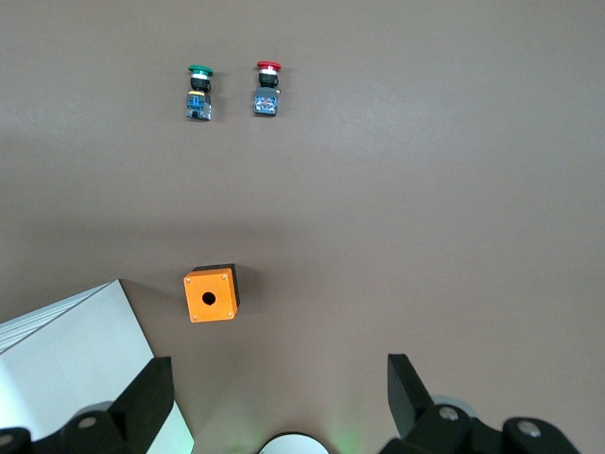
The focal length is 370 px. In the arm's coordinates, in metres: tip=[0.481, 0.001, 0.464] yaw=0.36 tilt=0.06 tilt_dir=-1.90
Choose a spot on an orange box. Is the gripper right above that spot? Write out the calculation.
Orange box: at (211, 286)
Spot straight below the gripper: (305, 219)
Offset right in the picture: about -0.150 m
Offset up in the picture: about -0.098 m
Picture right, in the arm's axes = (cos(yaw), sin(yaw)) = (cos(0.36), sin(0.36)) = (0.936, 0.352)
Picture up, in the arm's axes = (-sin(yaw), cos(yaw)) = (-0.352, 0.936)
Move = offset right * picture right + offset up * picture up = -0.150 * (0.936, 0.352) + (-0.098) * (-0.352, 0.936) = (-0.106, -0.145) m
Goal = tip + move = (0.481, 0.001) + (-0.106, -0.145) = (0.375, -0.144) m
Distance to move = sqrt((-0.106)^2 + (-0.145)^2) = 0.180 m
Lined up (within 0.02 m)? 0.180 >= 0.02, so no
